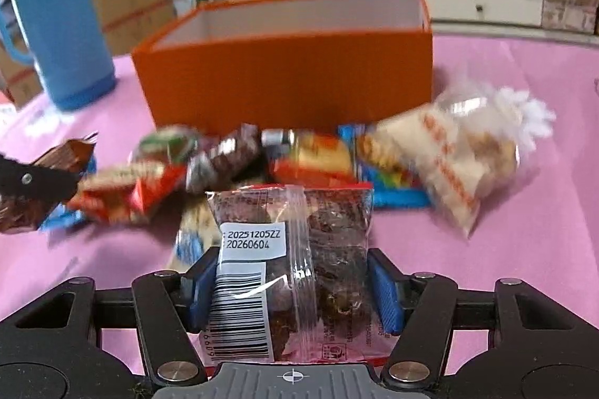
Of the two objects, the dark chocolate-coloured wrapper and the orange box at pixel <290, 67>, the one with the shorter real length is the dark chocolate-coloured wrapper.
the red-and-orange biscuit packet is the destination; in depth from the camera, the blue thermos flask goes closer
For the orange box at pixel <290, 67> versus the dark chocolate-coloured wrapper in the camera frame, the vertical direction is up.
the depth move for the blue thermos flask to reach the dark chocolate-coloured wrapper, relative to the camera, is closer
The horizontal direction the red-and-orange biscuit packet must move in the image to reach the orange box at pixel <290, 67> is right.
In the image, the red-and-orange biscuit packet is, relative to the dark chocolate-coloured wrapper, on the left.
